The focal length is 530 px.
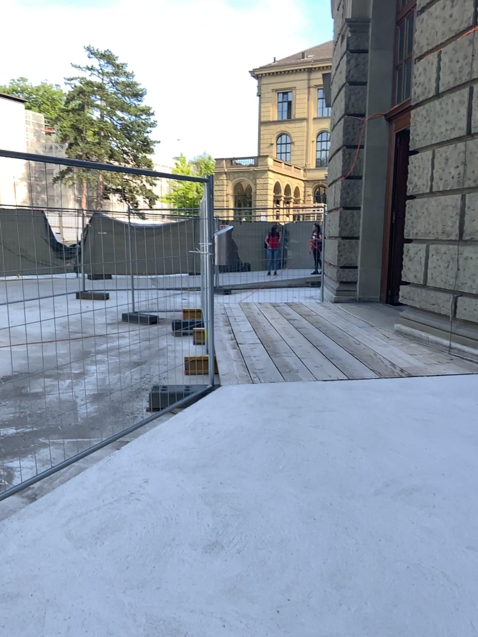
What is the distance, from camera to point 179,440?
11.5 ft

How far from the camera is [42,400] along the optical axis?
4.48 m

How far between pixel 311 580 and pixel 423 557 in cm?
51

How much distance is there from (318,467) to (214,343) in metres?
1.83

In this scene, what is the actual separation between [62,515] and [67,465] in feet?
2.52

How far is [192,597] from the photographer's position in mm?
2092

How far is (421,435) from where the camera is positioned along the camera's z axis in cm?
348

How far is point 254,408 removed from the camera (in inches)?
159

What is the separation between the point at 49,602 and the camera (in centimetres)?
209

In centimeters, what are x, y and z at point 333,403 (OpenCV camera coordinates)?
(74, 71, 408)

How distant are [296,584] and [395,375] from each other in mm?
2957

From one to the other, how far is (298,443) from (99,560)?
1.49 meters

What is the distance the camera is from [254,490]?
112 inches

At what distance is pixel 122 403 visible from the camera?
4.59 metres

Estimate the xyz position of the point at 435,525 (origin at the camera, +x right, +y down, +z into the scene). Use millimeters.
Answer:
(938, 1014, 2516)

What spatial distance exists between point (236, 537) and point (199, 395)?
88.8 inches

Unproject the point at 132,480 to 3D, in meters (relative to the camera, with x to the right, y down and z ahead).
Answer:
(-0.60, 0.95, 3.00)

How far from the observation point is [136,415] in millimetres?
4457
